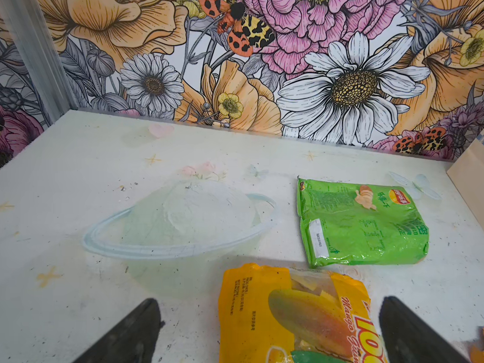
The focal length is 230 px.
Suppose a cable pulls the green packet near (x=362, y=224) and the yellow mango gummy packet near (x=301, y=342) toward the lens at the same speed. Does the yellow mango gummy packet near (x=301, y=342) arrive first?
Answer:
yes
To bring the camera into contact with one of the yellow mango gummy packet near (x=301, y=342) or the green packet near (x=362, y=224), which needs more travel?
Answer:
the green packet
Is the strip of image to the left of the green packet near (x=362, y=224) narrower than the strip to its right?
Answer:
no
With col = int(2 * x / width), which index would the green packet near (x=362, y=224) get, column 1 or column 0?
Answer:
column 1
